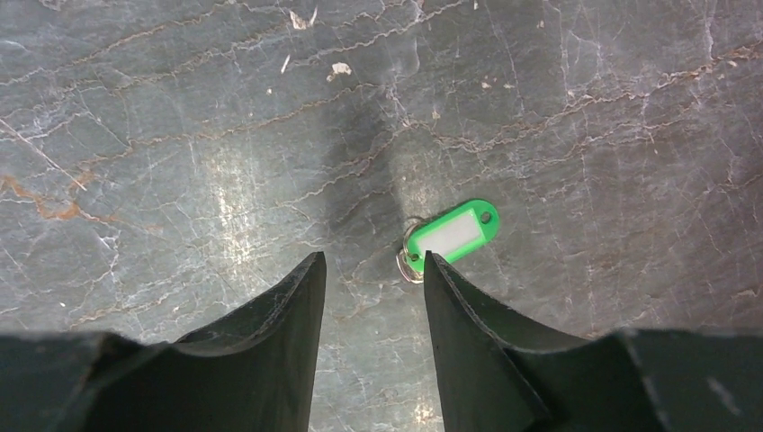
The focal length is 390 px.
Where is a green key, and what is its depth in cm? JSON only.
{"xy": [453, 234], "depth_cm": 18.2}
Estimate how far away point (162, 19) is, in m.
0.15
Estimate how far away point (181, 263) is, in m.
0.18
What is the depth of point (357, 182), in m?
0.18
